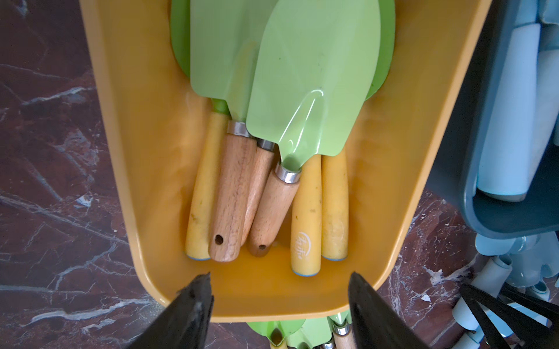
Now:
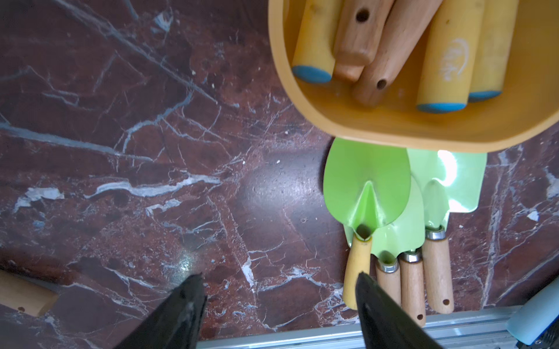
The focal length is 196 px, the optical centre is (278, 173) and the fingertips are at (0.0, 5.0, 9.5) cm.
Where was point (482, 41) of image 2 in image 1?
[326, 225]
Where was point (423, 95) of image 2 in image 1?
[291, 262]
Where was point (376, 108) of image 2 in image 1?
[266, 255]
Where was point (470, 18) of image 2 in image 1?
[308, 218]
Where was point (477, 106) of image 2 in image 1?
[332, 266]
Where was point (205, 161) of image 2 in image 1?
[133, 289]
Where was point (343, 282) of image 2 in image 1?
out of view
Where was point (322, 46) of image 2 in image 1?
[201, 243]
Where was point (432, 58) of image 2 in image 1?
[292, 236]
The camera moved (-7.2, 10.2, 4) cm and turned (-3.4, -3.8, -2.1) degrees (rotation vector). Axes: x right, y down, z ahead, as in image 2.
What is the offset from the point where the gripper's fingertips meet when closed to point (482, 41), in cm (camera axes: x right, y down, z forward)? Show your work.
In image 1: (326, 225)
Lens distortion: small
With the camera's turn undone = (326, 225) rotated by (3.4, 3.8, 2.1) degrees = (337, 216)
Parallax in y = 216 − 41 = 175 px
Pixels from centre = 216 − 173 = 43 px
Depth = (focal length × move down − pixels from centre × move ahead) ÷ parallax = (196 × 10.2 − 43 × 4) ÷ 175 = (1999.2 − 172) ÷ 175 = 1827.2 ÷ 175 = 10.4 cm
Right of the camera ≈ 10.9 cm
Down from the camera ≈ -6.6 cm
From the fingertips = (right, down, depth) − fingertips = (10.9, -6.6, 10.4) − (0.0, 5.0, 9.5) = (10.9, -11.6, 0.9) cm
Between the fingers? no
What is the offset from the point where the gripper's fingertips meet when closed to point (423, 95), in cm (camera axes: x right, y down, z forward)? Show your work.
In image 1: (291, 262)
Lens distortion: small, but non-square pixels can throw off triangulation
Estimated depth ≈ 12.2 cm
Right of the camera ≈ 9.0 cm
Down from the camera ≈ -4.5 cm
From the fingertips = (right, down, depth) − fingertips = (9.0, -4.5, 12.2) − (0.0, 5.0, 9.5) = (9.0, -9.5, 2.7) cm
Between the fingers? no
